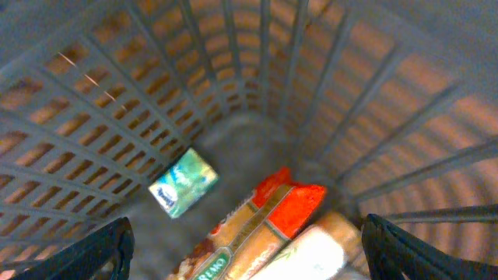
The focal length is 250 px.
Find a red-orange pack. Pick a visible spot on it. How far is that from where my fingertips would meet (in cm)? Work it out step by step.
Where the fingertips would meet: at (247, 230), depth ≈ 9.5 cm
Red-orange pack: at (285, 210), depth ≈ 26.2 cm
Ahead = object depth - fingertip depth = 26.2 - 9.5 = 16.7 cm
Right of the fingertips ≈ 3.7 cm
Down from the fingertips ≈ 3.8 cm
Straight-line distance = √(ahead² + right² + down²) = √(16.7² + 3.7² + 3.8²) = 17.5 cm
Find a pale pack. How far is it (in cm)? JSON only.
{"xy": [311, 260], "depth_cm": 25.5}
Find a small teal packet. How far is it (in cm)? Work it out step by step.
Position in the image: (184, 183)
Edge pixels: (160, 206), (206, 162)
Apparent size = √((206 - 160)² + (206 - 162)²) = 64 px
Real size ≈ 8.0 cm
Distance = focal length × real size / apparent size = 250 × 8.0 / 64 = 31.2 cm
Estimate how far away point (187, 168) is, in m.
0.33
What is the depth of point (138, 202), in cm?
33.8
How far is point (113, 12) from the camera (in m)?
0.16
